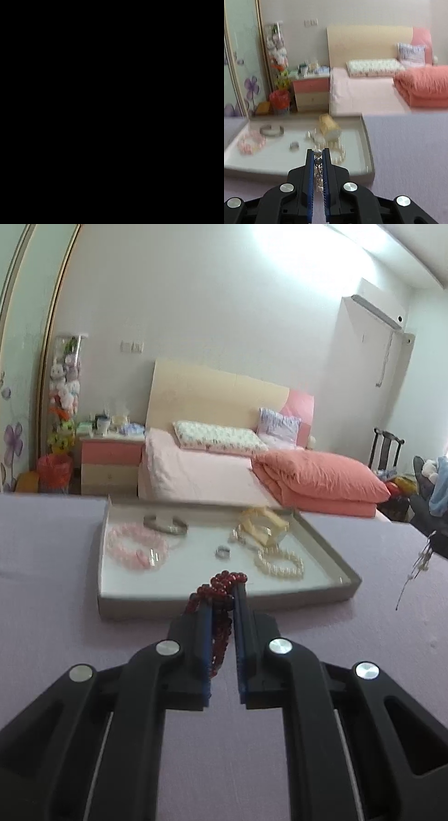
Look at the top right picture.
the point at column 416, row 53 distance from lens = 2.0 m
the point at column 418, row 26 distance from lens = 2.0 m
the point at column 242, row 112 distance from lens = 1.6 m
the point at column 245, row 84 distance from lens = 1.7 m
